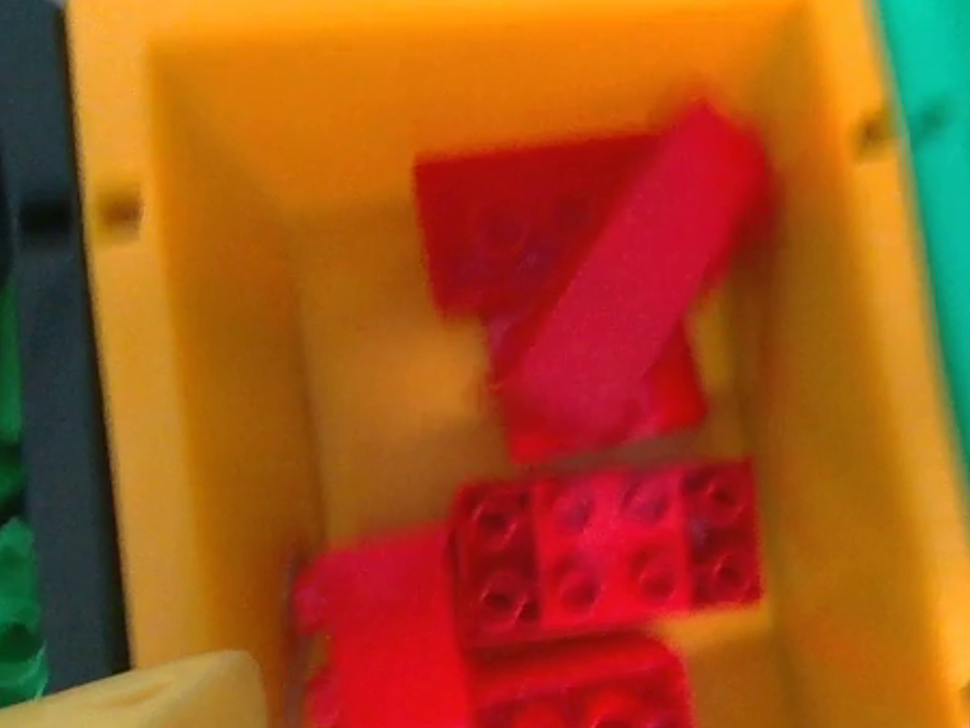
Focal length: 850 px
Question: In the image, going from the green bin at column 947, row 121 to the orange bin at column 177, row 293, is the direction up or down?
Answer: down

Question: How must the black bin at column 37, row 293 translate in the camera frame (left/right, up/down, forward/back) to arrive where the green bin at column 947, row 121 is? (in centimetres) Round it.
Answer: 13 cm right; 3 cm up; 2 cm forward

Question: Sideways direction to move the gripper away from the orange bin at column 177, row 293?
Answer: right

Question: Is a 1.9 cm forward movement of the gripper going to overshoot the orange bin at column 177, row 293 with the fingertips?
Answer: no

